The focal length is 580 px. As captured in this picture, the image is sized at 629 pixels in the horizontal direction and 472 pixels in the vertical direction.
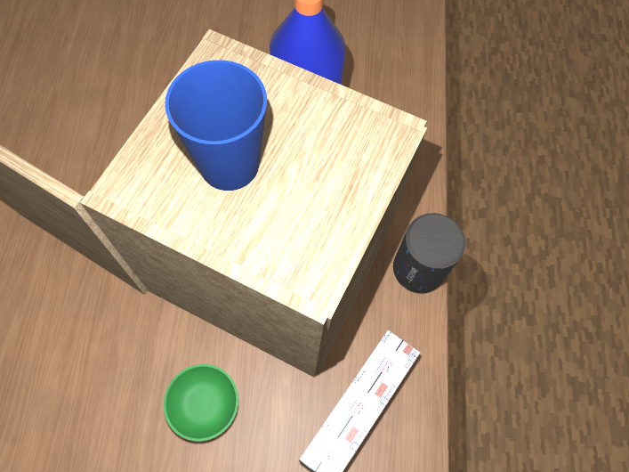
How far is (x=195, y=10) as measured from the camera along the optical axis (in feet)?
3.23

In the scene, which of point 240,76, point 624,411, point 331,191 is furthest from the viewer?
point 624,411

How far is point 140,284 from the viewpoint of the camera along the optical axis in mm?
753

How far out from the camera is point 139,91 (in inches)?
36.07

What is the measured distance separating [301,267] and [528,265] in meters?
1.38

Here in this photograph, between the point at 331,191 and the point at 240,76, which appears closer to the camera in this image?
the point at 240,76

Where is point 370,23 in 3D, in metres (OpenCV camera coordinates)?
(0.095, -0.362, 0.984)

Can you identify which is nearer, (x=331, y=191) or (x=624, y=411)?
(x=331, y=191)

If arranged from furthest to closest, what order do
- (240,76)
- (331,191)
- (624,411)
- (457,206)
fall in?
(457,206) > (624,411) > (331,191) > (240,76)

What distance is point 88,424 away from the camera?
0.72m

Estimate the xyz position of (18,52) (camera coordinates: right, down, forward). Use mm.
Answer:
(-486, -300, 939)

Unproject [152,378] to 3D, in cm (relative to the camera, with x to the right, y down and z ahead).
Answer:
(-20.9, 18.4, 74.3)

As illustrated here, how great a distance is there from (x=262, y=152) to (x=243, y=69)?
10.2 cm

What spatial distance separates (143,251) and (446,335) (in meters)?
0.42

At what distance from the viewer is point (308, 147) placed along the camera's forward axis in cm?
56.5

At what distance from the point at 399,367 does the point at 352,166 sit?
28.8cm

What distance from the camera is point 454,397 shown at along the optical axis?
5.164ft

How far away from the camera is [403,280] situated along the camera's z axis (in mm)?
781

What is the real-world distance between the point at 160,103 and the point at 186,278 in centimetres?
18.0

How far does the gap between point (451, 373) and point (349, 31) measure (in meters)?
1.01

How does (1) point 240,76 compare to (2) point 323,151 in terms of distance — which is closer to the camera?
(1) point 240,76

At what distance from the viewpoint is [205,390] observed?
73.5 centimetres

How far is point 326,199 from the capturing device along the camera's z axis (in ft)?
1.78
